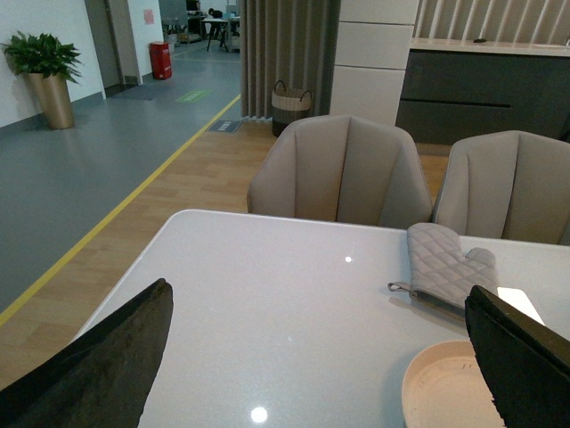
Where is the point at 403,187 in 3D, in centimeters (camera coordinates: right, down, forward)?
(27.9, -7.4, 83.7)

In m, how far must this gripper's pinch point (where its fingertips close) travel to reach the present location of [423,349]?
0.42

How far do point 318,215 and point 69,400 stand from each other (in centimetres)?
87.5

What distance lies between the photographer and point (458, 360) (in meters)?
0.47

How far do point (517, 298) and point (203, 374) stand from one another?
0.53 metres

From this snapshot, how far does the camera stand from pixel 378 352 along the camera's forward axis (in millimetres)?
494

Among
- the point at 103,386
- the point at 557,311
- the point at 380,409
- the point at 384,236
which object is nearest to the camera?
the point at 103,386

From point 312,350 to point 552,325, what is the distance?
0.38m

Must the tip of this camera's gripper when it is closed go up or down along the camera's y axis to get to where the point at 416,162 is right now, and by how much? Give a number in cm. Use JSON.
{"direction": "up", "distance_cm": 15.2}

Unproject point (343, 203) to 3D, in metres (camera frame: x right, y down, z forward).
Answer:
(0.150, -0.039, 0.909)

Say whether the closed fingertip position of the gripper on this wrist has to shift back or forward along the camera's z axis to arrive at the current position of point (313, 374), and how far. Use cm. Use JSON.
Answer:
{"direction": "forward", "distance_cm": 36.2}

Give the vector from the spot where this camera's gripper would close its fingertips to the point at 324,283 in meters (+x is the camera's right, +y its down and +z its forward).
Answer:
(0.061, 0.092, 0.521)

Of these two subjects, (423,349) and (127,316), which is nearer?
(127,316)

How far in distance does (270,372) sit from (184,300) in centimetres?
19.6

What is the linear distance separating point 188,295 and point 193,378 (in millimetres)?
164

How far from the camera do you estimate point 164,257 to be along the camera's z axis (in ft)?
2.23

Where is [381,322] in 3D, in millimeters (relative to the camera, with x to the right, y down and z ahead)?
(149, 159, 546)

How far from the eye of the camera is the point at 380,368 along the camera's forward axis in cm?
47.1

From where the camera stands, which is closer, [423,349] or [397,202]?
[423,349]

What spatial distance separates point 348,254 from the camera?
0.71 m

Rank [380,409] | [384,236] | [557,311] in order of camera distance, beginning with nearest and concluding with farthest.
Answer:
[380,409] → [557,311] → [384,236]

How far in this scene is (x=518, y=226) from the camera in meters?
0.86

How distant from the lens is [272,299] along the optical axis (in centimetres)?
58.9

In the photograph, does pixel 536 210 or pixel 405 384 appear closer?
pixel 405 384

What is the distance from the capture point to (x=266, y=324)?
0.54m

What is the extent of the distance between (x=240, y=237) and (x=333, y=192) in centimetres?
28.5

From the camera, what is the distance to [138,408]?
0.275ft
